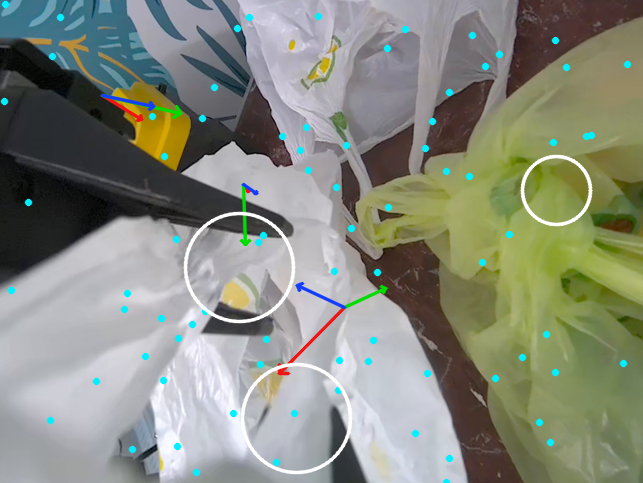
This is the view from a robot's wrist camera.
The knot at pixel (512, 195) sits 8.0 inches from the camera.
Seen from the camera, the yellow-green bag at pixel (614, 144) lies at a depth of 7.3 inches.
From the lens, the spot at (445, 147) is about 15.0 inches away.
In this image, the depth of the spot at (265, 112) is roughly 23.3 inches.
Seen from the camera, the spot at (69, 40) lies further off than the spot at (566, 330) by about 12.9 inches.
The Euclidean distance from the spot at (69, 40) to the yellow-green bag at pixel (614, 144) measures 24.0 inches.
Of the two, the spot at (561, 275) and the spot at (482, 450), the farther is the spot at (482, 450).
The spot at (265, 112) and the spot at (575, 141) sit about 18.3 inches from each other.
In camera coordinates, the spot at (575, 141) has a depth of 7.5 inches.
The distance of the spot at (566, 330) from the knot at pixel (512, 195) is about 2.3 inches.
